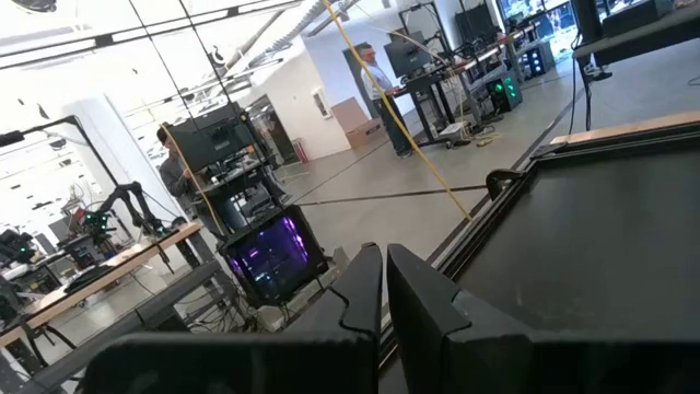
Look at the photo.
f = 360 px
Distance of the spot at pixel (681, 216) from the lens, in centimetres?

43.2

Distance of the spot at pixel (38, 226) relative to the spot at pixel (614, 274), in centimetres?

479.2

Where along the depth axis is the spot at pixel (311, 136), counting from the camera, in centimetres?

644.2

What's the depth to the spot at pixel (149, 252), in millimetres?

1948

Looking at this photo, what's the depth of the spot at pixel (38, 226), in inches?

142.5

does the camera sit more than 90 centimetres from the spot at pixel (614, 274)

No

